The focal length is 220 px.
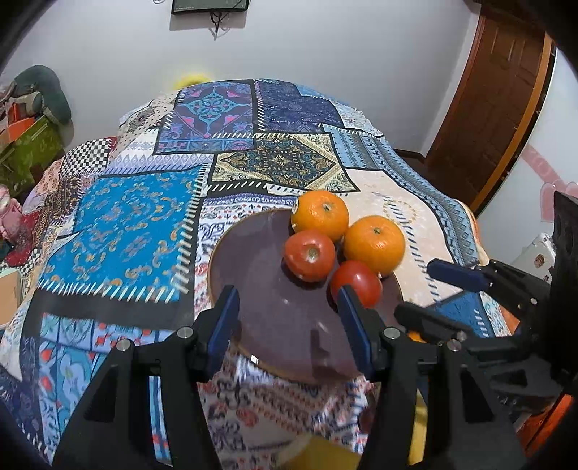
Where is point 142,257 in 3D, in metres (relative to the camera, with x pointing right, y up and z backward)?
(-0.148, -0.024, -0.187)

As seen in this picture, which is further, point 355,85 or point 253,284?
point 355,85

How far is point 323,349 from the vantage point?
0.543 feet

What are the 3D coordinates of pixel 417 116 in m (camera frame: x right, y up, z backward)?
(1.150, 1.062, -1.565)

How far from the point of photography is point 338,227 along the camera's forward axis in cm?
22.1

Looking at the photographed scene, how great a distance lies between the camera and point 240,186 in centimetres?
28.9

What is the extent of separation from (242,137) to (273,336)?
37.2 cm

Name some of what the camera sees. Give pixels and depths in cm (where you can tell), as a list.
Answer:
- wooden door [495,109]
- dark brown plate [260,289]: 19.3 cm

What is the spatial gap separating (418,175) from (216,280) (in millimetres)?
443

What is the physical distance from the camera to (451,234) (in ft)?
0.91

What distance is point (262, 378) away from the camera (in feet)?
0.47

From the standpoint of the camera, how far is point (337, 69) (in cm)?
113.3

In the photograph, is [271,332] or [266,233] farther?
[266,233]

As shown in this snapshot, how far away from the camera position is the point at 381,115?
1.50 m

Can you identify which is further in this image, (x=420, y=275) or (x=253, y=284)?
(x=420, y=275)

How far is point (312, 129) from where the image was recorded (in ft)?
1.45

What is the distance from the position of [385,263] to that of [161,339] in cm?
21.3

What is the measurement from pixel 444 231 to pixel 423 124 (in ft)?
6.62
